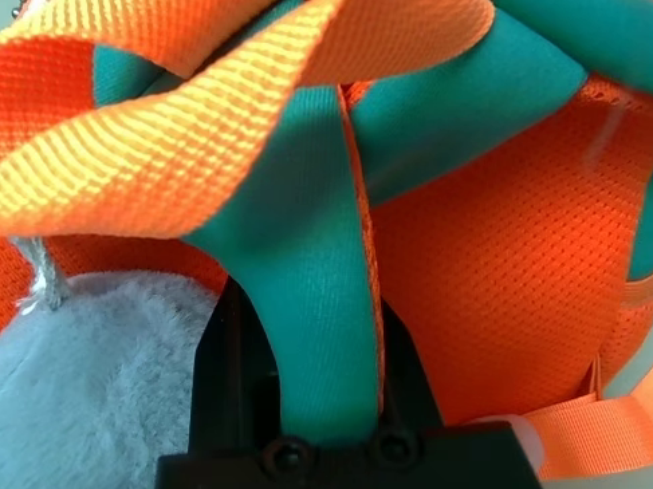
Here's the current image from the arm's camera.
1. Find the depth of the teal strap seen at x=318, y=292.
8.1 cm.
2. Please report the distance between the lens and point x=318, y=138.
7.9 cm.
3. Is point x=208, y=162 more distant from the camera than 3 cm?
Yes.
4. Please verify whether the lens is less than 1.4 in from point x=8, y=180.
No.
